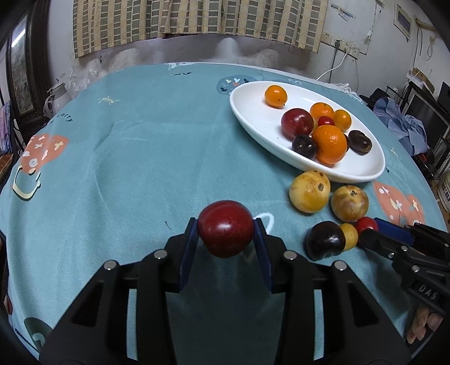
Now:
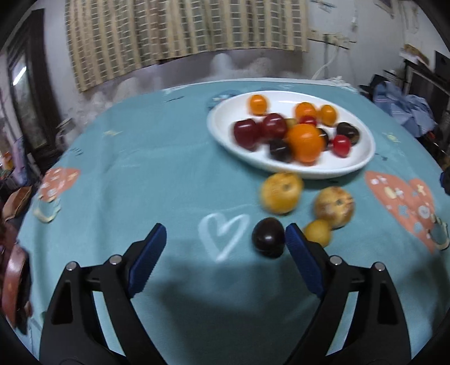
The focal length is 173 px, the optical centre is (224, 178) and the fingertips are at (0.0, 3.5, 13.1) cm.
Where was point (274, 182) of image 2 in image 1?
[311, 180]
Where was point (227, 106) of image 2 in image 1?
[244, 91]
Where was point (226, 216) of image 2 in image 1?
[252, 211]
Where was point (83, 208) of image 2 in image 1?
[72, 185]
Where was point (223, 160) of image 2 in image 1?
[242, 147]
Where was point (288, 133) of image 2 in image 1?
[313, 131]
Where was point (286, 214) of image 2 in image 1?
[311, 214]
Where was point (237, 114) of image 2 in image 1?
[255, 101]
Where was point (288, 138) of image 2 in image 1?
[313, 136]
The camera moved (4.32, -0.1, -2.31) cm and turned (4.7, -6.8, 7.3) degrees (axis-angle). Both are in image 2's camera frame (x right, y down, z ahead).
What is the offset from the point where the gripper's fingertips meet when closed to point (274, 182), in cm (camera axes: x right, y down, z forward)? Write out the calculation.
Match in image 1: (311, 180)
Lens distortion: too large to triangulate
Estimated depth: about 14.4 cm
Right of the camera = (x - centre x) * depth / focal length = (274 - 224) * 14.4 / 173 = 4.2 cm
Down from the camera = (y - centre y) * depth / focal length = (182 - 178) * 14.4 / 173 = 0.3 cm
Offset = (right, down, depth) - fingertips = (4.2, 0.3, 14.4) - (0.0, 3.5, 13.1) = (4.2, -3.2, 1.3) cm
Between the fingers? no
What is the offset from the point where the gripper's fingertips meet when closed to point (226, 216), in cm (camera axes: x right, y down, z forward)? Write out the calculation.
Match in image 1: (252, 211)
Lens distortion: small
Without the rotation = (252, 211) rotated by (-4.7, 6.8, -7.3) degrees = (279, 222)
Shift in x = 279 - 226 = 53 px
Pixels from centre = 279 - 224 = 55 px
Depth = (focal length * move right - pixels from centre * move ahead) / shift = (173 * 4.32 - 55 * (-2.31)) / 53 = (747.36 - (-127.05)) / 53 = 874.41 / 53 = 16.5 cm
Right of the camera = (x - centre x) * depth / focal length = (226 - 224) * 16.5 / 173 = 0.2 cm
Down from the camera = (y - centre y) * depth / focal length = (216 - 178) * 16.5 / 173 = 3.6 cm
Offset = (right, down, depth) - fingertips = (0.2, 3.6, 16.5) - (0.0, 3.5, 13.1) = (0.2, 0.1, 3.4) cm
Between the fingers? no
